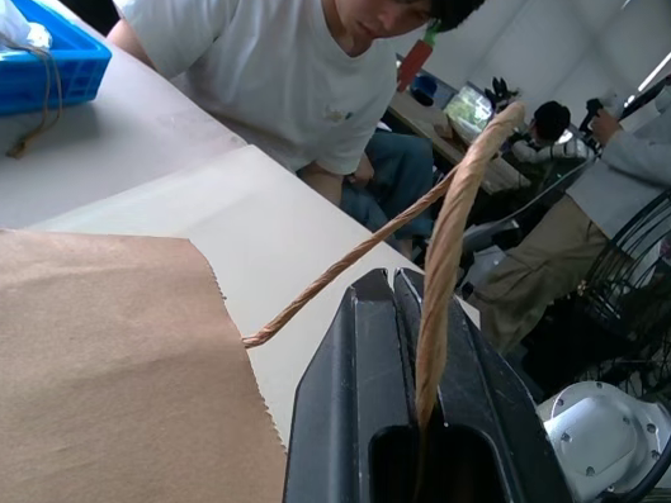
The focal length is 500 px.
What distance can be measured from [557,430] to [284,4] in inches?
27.97

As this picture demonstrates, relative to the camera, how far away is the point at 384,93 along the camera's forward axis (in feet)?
3.090

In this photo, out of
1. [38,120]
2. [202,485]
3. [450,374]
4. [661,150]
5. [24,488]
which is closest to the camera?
[450,374]

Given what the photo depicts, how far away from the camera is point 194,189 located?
50.1 centimetres

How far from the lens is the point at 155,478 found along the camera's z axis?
230mm

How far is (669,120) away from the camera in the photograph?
47.50 inches

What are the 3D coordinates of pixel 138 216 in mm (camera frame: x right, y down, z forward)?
(-162, -29, 415)

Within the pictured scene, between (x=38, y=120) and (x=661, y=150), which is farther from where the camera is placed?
(x=661, y=150)

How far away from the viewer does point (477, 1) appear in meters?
0.698

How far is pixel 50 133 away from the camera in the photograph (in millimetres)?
426

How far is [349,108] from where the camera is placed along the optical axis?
0.904 meters

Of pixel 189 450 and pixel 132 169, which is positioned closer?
pixel 189 450

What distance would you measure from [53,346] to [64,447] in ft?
0.204

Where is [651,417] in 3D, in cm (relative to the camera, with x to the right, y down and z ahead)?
(19.3, 10.2, 29.3)

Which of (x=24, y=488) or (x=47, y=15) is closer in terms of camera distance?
(x=24, y=488)

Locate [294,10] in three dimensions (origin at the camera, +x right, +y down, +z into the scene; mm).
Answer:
(-62, -370, 770)

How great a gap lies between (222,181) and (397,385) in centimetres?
50.9

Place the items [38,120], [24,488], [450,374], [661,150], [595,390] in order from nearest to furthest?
[450,374], [24,488], [595,390], [38,120], [661,150]

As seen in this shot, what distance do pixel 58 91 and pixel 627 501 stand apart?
1.662 feet

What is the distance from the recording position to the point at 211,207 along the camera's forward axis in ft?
1.615

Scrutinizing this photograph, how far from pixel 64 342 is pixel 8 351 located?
2.7cm

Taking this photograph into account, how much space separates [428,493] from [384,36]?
31.41 inches

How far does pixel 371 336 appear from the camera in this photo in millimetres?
71
